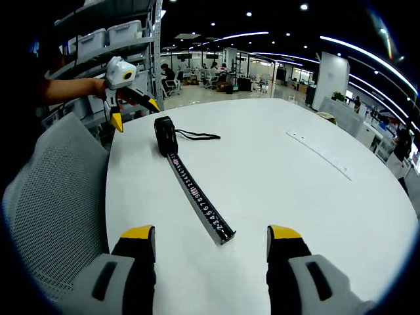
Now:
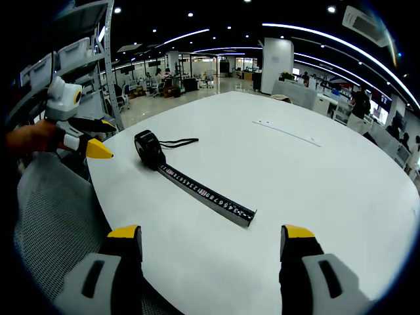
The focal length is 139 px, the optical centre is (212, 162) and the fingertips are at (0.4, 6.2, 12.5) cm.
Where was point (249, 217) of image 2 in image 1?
[225, 236]
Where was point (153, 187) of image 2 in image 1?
[157, 172]
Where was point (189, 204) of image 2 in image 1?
[179, 200]
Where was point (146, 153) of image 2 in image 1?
[159, 138]
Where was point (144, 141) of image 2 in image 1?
[160, 126]
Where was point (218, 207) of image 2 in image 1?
[200, 212]
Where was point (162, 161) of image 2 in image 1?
[174, 150]
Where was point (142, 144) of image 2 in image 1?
[158, 128]
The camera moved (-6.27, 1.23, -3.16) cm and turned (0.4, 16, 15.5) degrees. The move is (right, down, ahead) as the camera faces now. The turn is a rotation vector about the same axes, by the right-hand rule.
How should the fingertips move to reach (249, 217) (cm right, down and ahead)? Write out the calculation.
Match in image 1: (225, 236)
Lens distortion: small
With the camera's turn undone = (225, 236) rotated by (-0.4, -16, -15.5) degrees = (206, 236)
Shift in x = 206 - 249 = -43 px
Pixels from centre = 206 - 212 = -6 px
Depth = (focal length * move right - pixels from centre * move ahead) / shift = (139 * (-6.27) - (-6) * (-3.16)) / (-43) = (-871.53 - 18.96) / (-43) = -890.49 / (-43) = 20.7 cm
Right of the camera: about 5.9 cm
Down from the camera: about 8.9 cm
From the fingertips = (right, down, depth) - fingertips = (5.9, 8.9, 20.7) - (0.4, 6.2, 12.5) = (5.5, 2.7, 8.2) cm
Is that point where the fingertips would close? no
